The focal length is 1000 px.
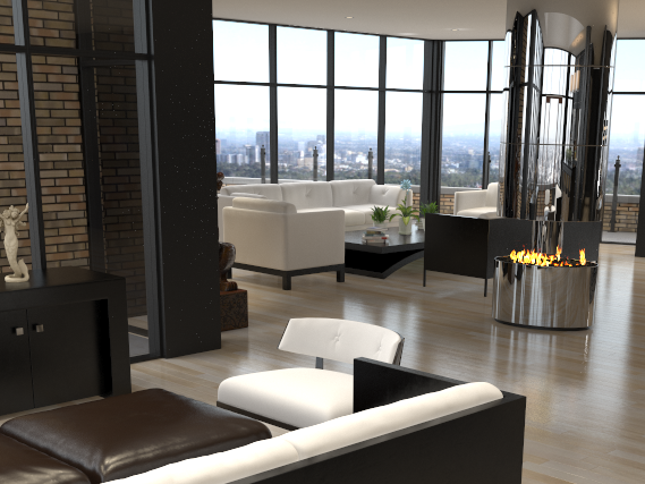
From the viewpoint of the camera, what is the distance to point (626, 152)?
13.9 metres

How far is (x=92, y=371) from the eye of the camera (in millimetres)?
6012

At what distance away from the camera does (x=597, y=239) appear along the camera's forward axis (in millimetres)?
11028

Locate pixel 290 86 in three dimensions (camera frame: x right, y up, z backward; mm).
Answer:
(-386, 1910, -13035)

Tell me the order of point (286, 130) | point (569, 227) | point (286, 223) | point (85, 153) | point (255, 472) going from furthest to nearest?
point (286, 130)
point (569, 227)
point (286, 223)
point (85, 153)
point (255, 472)

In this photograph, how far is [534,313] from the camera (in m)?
8.17

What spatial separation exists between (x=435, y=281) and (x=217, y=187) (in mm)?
3927

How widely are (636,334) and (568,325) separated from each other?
55 centimetres

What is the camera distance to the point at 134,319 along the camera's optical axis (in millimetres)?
7024

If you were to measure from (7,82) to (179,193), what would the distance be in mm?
1335

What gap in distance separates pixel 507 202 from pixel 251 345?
2436mm

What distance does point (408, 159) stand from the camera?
48.4ft

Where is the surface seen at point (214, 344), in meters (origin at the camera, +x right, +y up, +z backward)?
(-0.79, -0.75, -7.40)

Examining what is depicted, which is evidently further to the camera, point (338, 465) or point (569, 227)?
point (569, 227)

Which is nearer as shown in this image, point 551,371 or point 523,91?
point 551,371

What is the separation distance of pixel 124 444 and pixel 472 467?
1.35 m

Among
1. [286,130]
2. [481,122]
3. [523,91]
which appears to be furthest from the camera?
[481,122]

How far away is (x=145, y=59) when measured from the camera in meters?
6.88

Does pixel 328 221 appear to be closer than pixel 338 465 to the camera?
No

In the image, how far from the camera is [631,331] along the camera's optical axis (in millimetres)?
8139

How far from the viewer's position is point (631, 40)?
13753 millimetres

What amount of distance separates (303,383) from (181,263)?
2.64 metres

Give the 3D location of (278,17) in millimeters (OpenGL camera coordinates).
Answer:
(-489, 2512, -11972)
